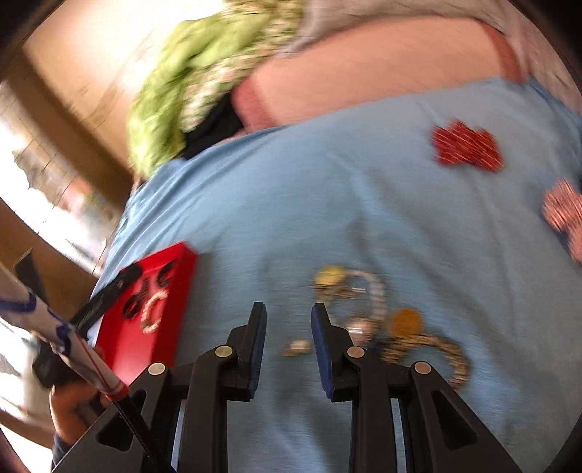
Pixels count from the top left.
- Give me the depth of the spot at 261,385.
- The depth at the spot at 261,385 is 0.170 m.
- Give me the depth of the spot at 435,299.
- The depth at the spot at 435,299 is 0.145 m.
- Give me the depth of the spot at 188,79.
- The depth at the spot at 188,79 is 0.488 m.
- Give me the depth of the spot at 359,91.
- The depth at the spot at 359,91 is 0.386 m.
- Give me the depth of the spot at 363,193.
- The depth at the spot at 363,193 is 0.242 m.
